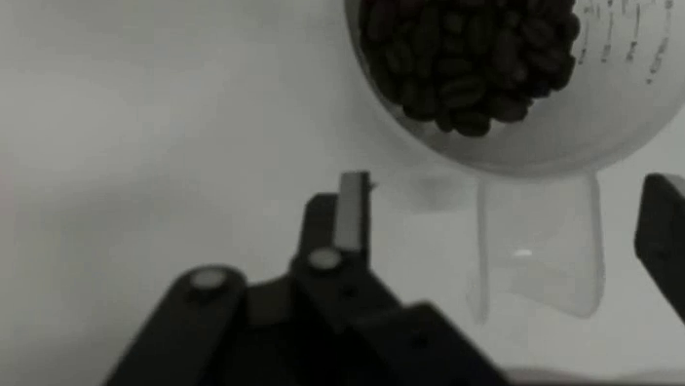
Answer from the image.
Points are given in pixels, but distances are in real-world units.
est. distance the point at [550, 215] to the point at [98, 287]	0.159 m
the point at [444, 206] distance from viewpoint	0.250 m
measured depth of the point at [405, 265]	0.253 m
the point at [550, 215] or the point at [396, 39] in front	The point at [396, 39]
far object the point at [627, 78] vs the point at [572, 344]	The point at [572, 344]
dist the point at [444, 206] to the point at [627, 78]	0.080 m
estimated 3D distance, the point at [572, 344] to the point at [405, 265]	0.065 m
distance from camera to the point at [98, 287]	0.256 m
